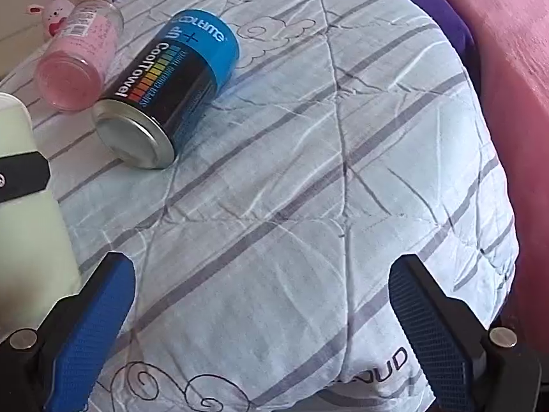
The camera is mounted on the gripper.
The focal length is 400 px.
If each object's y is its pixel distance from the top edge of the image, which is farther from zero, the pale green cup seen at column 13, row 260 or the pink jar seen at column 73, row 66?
the pale green cup
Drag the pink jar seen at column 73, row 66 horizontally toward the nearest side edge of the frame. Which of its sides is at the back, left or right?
right
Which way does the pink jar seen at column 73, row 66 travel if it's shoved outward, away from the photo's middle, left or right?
left
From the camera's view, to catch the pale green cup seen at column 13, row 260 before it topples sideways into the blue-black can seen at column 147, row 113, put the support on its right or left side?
right
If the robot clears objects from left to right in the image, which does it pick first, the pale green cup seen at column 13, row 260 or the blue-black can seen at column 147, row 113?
the pale green cup
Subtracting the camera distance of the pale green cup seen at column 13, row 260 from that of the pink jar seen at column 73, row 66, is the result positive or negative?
positive
